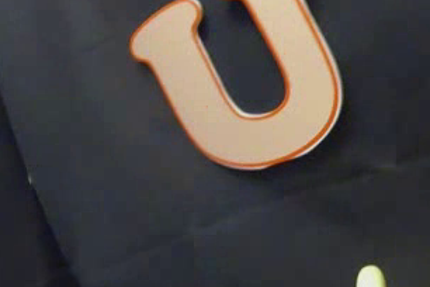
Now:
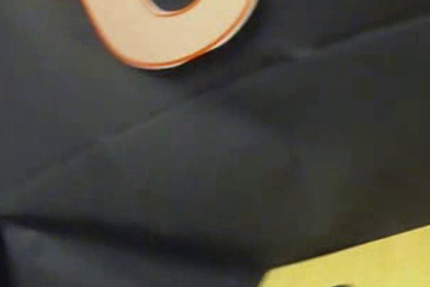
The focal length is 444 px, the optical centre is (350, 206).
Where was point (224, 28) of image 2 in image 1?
[309, 137]
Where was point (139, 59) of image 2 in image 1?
[226, 158]
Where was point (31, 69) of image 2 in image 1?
[114, 153]
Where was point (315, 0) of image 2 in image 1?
[399, 109]
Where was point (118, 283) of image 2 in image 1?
out of view
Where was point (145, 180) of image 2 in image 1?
[232, 270]
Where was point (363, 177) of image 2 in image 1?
out of view
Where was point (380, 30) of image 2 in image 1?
out of view
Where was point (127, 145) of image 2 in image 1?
[214, 236]
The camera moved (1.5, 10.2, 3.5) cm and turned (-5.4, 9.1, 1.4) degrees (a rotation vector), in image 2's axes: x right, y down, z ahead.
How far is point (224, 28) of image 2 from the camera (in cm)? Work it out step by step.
Same point in image 1: (309, 137)
Lens distortion: too large to triangulate
Depth by eye ≈ 53.0 cm
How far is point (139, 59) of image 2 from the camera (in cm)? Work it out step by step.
Same point in image 1: (226, 158)
Lens distortion: too large to triangulate
Depth by eye ≈ 56.1 cm
